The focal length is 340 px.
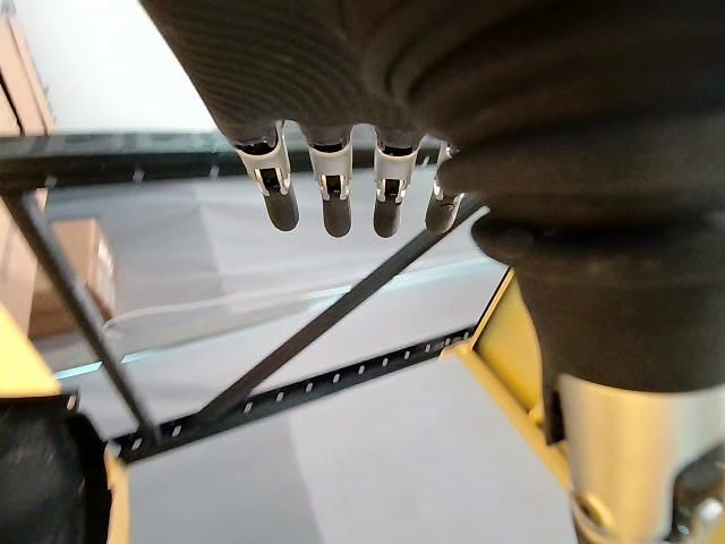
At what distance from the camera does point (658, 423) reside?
0.067 metres

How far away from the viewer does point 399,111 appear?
76 millimetres

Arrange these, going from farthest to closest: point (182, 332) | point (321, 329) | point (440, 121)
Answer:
point (182, 332)
point (321, 329)
point (440, 121)

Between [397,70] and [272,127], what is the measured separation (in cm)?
4.4

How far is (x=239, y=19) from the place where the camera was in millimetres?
61

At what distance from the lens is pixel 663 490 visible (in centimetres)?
7.7

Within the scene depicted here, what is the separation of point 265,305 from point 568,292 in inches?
45.04

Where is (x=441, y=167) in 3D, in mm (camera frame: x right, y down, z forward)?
(15, -27, 78)

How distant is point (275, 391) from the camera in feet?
1.837

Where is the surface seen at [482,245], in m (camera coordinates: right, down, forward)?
(0.026, -0.009, 0.081)

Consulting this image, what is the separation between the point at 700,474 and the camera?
7.4 centimetres

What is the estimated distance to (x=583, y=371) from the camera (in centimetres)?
7.3

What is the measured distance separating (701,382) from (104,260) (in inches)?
55.50

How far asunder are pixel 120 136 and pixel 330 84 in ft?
1.003

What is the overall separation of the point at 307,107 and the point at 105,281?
1.279m

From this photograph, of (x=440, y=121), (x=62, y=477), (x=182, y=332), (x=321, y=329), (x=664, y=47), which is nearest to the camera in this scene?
(x=664, y=47)

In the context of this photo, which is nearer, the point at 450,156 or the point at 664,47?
the point at 664,47

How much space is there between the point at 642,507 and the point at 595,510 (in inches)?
0.76

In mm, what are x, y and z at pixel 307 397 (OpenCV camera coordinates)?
(-109, 187, 563)

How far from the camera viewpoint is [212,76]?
74 mm

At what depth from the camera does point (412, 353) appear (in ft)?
2.072

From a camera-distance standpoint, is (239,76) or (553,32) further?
(239,76)

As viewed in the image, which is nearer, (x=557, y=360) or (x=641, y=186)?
(x=641, y=186)
